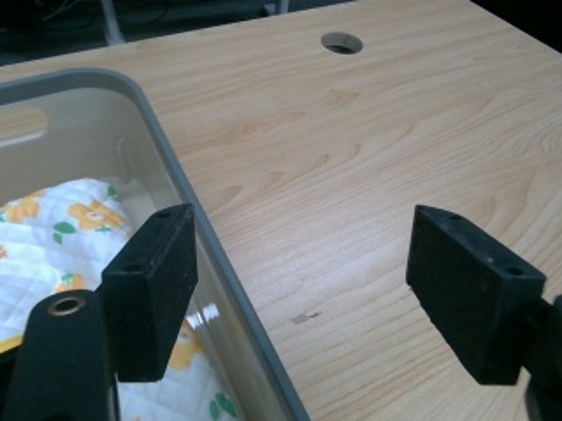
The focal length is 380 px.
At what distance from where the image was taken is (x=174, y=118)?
335 mm

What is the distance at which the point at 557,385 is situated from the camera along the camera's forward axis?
63mm

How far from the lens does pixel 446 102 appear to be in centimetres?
39.2

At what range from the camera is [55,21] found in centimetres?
162.4

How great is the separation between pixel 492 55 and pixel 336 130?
0.848 ft

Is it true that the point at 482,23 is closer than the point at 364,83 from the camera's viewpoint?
No

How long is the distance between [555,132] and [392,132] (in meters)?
0.17

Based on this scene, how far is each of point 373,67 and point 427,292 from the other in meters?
0.37

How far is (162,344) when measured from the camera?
7.5 centimetres

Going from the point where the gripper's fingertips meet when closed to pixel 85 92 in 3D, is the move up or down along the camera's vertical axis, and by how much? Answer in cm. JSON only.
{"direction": "up", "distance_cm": 8.0}

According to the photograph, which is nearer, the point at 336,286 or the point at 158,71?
the point at 336,286

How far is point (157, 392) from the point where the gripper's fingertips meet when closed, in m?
0.11

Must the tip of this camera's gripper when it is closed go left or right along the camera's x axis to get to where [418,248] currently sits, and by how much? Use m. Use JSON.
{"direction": "right", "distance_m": 0.030}

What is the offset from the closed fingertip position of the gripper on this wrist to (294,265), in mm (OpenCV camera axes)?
(3, 30, 145)

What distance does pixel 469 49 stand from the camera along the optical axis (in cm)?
46.4

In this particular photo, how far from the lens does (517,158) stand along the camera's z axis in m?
0.35

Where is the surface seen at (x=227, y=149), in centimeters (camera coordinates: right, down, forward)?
(-4.5, -5.1, 31.8)

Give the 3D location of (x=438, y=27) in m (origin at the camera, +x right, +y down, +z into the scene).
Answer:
(0.200, -0.235, 0.492)

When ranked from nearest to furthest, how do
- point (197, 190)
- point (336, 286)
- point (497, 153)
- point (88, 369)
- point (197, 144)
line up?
point (88, 369), point (336, 286), point (197, 190), point (197, 144), point (497, 153)

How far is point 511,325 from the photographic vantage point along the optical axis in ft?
0.23

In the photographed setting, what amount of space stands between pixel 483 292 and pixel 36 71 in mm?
422

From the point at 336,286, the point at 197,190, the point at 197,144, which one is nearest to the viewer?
the point at 336,286

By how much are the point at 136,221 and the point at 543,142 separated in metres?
0.37

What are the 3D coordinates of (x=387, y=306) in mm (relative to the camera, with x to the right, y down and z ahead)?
(68, 62, 248)

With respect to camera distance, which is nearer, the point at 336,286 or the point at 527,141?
the point at 336,286

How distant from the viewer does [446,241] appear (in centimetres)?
8.6

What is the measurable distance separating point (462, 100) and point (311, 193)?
0.708 feet
